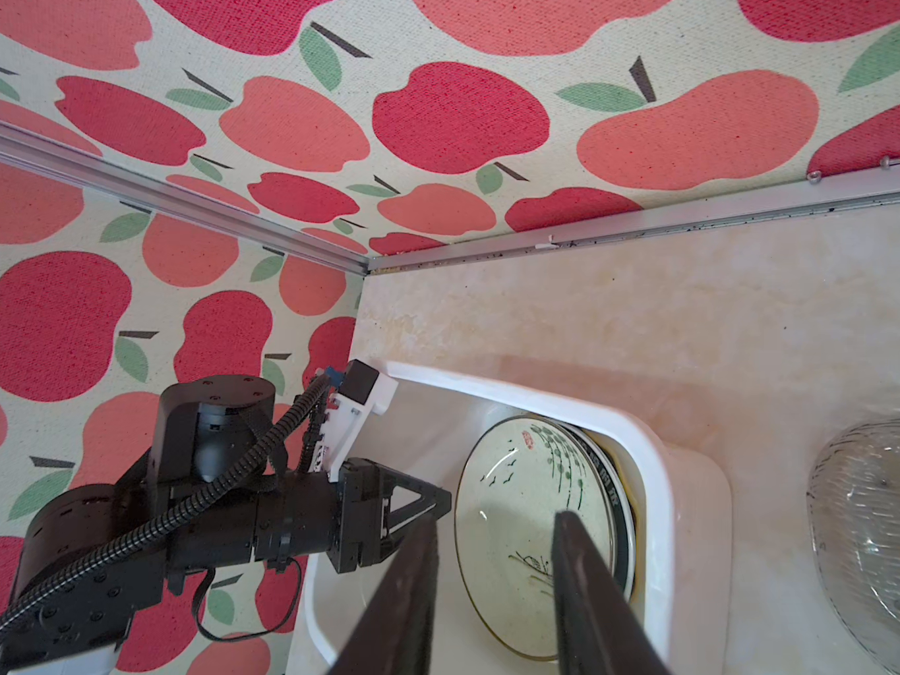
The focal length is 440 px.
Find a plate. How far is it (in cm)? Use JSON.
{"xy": [532, 474], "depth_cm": 41.7}
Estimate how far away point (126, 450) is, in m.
0.632
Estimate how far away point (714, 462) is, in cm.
36.3
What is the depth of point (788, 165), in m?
0.386
